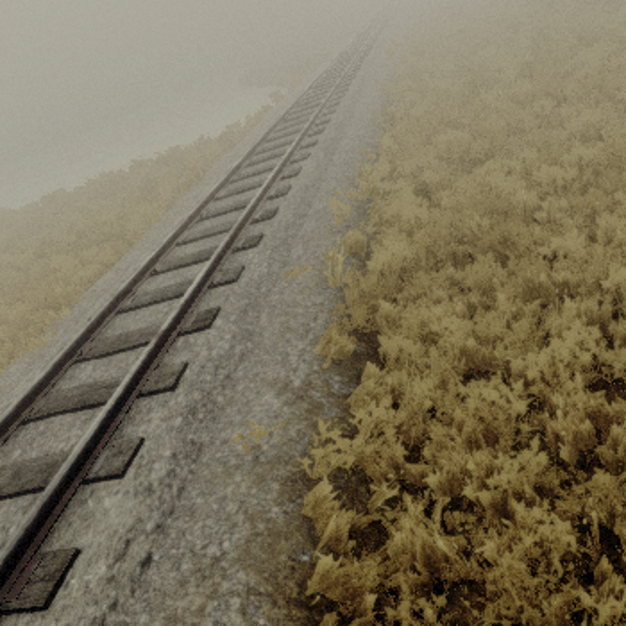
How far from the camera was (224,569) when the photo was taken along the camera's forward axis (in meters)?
3.95

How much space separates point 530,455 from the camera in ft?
12.9

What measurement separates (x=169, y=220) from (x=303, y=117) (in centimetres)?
743

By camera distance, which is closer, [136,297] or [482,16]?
[136,297]

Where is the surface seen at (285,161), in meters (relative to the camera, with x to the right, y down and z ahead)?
(-0.58, -3.42, 13.26)

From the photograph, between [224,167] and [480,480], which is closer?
[480,480]

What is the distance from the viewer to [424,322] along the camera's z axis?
605 centimetres

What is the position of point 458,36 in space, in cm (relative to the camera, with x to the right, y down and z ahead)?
(641, -1193, 2487)

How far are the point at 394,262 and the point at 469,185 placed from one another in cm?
210

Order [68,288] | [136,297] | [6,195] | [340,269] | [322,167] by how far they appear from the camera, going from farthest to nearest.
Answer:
[6,195]
[322,167]
[68,288]
[136,297]
[340,269]

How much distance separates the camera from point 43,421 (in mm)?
6619

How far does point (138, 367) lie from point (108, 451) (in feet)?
3.86

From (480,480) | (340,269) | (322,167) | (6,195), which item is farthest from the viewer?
(6,195)

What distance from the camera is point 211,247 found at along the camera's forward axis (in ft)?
32.3

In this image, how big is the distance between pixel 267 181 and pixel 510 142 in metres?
4.77

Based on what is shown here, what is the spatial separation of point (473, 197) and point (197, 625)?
671cm

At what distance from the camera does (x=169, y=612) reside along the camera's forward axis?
150 inches

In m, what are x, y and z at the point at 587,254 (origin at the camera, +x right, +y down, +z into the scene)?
(3.12, -0.65, 6.29)

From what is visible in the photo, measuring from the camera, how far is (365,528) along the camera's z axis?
4.31m

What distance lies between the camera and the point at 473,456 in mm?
4376

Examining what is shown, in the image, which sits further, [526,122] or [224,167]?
[224,167]

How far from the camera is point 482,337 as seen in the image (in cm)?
555
